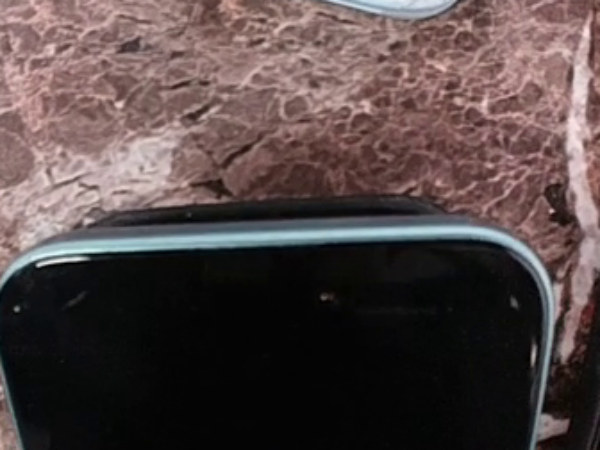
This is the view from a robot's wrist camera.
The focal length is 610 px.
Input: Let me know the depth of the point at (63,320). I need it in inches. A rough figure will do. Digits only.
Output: 3
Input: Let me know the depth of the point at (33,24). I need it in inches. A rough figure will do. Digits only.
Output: 5
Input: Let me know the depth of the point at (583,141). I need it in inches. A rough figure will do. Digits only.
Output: 4
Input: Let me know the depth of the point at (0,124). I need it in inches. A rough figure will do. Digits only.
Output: 5
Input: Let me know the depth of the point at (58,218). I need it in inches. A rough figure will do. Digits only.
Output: 5
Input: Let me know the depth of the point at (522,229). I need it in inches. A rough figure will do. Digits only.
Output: 5
